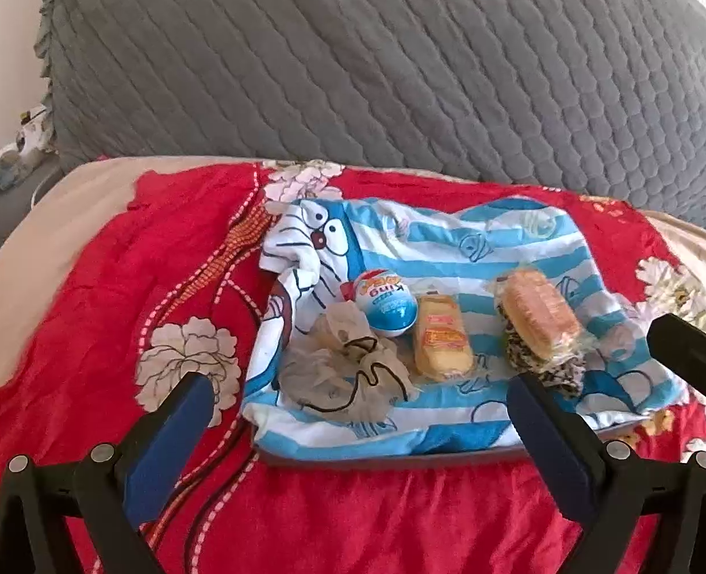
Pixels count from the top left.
[request] Depth reading at the small yellow wrapped cake at (441, 345)? Reply in plain English.
[reply] In this image, the depth of the small yellow wrapped cake at (441, 345) is roughly 25.3 centimeters.
[request] How far into the scene is the larger wrapped pastry at (539, 319), counting from the camera? Reply in plain English.
[reply] Looking through the camera, the larger wrapped pastry at (539, 319) is about 22.9 centimeters away.
[request] How far off is the crumpled beige hair scrunchie at (341, 368) from whoever took this picture? Reply in plain English.
[reply] The crumpled beige hair scrunchie at (341, 368) is at a depth of 22.8 centimeters.
[request] Along the viewing direction, how far away is the blue-and-white striped cartoon towel at (427, 247)? Reply in plain English.
[reply] Looking through the camera, the blue-and-white striped cartoon towel at (427, 247) is about 35.1 centimeters away.
[request] Measure the red floral bedspread at (82, 293) to the blue-and-white egg-shaped candy capsule at (384, 307), straight line. Reply in plain English.
[reply] The straight-line distance between the red floral bedspread at (82, 293) and the blue-and-white egg-shaped candy capsule at (384, 307) is 27.5 centimeters.
